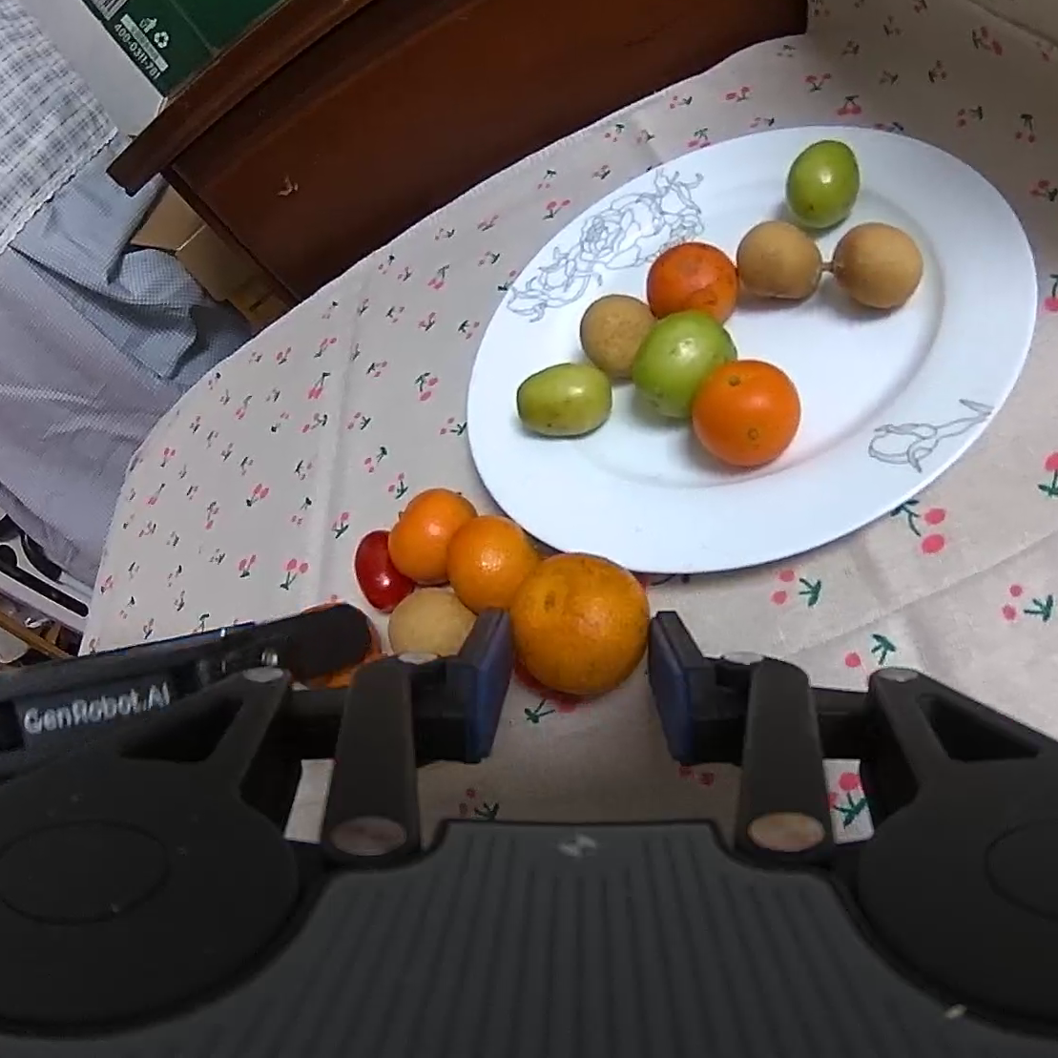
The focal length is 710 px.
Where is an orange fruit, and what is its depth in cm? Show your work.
Pixel: (577, 616)
Endpoints: (557, 690), (601, 559)
Span in pixels = √((601 − 557)² + (690 − 559)²) = 138 px
True span ≈ 3.0 cm
Distance from the camera = focal length × true span / span in pixels = 710 × 3.0 / 138 = 15.4 cm
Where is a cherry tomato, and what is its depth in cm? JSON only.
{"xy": [376, 573], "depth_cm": 24.0}
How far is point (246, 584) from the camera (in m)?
0.302
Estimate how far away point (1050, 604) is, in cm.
13.8
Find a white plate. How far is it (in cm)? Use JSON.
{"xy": [896, 392], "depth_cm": 18.8}
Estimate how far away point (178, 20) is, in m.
0.304
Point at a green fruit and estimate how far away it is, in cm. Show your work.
Pixel: (689, 344)
Endpoints: (647, 400), (714, 318)
Span in pixels = √((714 − 647)² + (400 − 318)²) = 106 px
True span ≈ 3.2 cm
Distance from the camera = focal length × true span / span in pixels = 710 × 3.2 / 106 = 21.4 cm
